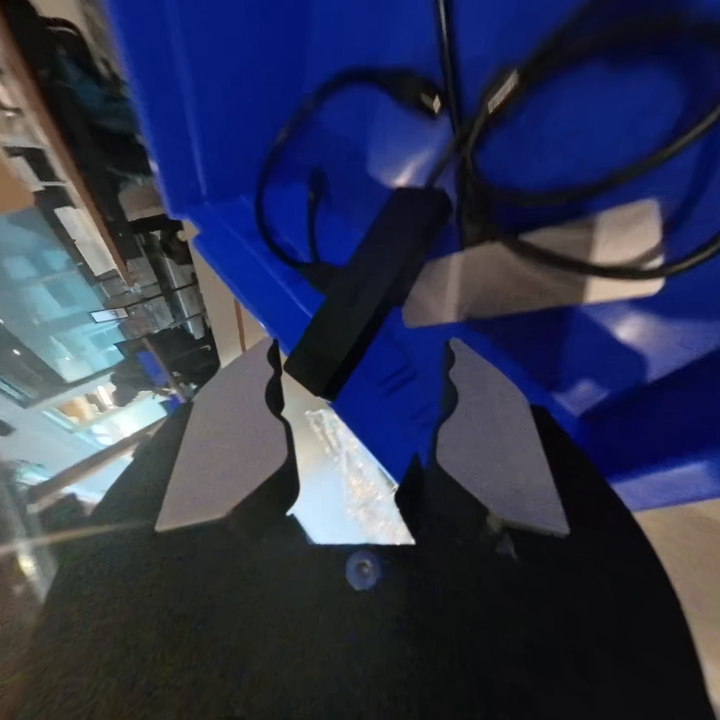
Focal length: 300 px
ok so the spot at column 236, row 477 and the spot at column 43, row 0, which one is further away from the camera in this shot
The spot at column 43, row 0

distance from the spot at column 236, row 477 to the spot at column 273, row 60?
22.9cm

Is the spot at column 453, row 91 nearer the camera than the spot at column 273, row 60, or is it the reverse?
The spot at column 453, row 91

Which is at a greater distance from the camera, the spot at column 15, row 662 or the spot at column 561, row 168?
The spot at column 15, row 662

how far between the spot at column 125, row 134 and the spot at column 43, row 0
199.8cm

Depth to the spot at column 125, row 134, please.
145.4cm

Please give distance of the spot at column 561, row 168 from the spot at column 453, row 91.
5.7cm

